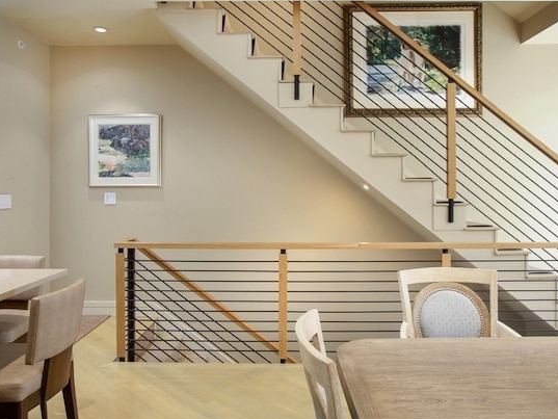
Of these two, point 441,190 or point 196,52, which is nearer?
point 196,52

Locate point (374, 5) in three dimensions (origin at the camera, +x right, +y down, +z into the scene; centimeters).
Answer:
(99, -210, 452)

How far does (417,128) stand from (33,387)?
13.5 ft

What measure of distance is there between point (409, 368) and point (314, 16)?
422 cm

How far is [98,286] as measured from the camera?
461 cm

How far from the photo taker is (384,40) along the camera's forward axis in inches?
180

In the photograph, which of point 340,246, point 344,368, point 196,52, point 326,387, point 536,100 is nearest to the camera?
point 326,387

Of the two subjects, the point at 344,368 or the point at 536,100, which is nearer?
the point at 344,368

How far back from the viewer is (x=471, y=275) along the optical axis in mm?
2134

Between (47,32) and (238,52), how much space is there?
2.04m

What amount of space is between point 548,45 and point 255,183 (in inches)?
134

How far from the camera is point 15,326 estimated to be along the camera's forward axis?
7.38 feet

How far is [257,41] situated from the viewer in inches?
184

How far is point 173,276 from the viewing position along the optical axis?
430 cm

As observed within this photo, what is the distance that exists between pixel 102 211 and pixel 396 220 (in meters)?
3.14

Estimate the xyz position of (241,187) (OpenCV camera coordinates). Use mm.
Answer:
(-398, -232, 4645)

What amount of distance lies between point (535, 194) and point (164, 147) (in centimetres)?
378

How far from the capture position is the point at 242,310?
470cm

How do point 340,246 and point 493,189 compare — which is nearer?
point 340,246

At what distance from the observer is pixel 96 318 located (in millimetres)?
4399

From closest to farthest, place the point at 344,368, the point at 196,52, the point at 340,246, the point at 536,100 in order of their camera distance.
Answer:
1. the point at 344,368
2. the point at 340,246
3. the point at 196,52
4. the point at 536,100

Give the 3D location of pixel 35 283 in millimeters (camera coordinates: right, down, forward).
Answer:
(-1030, 313, 1850)

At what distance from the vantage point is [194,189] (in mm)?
4634
